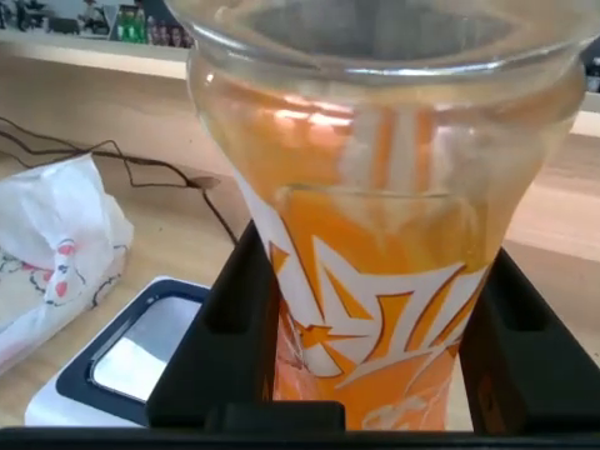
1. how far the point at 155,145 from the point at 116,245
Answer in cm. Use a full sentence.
The distance from the point at 155,145 to the point at 116,245 is 30.2 cm.
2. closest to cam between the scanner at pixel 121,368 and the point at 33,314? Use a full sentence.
Of the point at 33,314 and the scanner at pixel 121,368, the one nearer the lens is the scanner at pixel 121,368.
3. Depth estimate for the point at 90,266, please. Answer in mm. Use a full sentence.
The depth of the point at 90,266 is 344 mm.
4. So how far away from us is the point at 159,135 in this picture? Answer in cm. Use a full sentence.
The point at 159,135 appears at a camera distance of 63.3 cm.
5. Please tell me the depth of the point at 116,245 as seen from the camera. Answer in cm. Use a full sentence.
From the viewpoint of this photo, the point at 116,245 is 38.5 cm away.
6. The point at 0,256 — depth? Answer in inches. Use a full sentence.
Measured from the camera, the point at 0,256 is 16.0 in away.
